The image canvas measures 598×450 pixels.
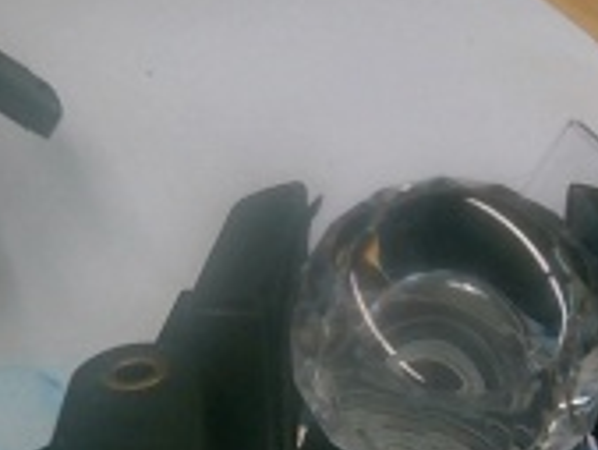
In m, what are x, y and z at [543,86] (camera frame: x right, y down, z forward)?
(0.143, -0.080, 0.436)

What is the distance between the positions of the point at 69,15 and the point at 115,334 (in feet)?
0.739

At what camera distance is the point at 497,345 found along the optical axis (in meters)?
0.083

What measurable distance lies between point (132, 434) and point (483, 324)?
4.0 cm

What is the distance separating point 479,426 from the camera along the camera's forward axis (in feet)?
0.263

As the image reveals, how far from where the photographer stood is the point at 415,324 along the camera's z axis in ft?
0.280

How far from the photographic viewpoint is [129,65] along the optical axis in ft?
1.373

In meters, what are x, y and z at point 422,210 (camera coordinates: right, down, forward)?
(0.015, -0.002, 0.090)

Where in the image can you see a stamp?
(447, 334)

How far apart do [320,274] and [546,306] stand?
0.085ft

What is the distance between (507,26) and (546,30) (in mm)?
26

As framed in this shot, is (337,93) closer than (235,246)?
No

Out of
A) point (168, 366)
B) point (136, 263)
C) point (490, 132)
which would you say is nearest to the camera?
point (168, 366)

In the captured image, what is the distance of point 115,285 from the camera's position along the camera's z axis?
316 millimetres

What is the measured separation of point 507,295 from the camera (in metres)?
0.085

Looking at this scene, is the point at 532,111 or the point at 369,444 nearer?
the point at 369,444

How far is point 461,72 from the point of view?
17.28 inches

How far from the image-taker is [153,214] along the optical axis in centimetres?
34.4
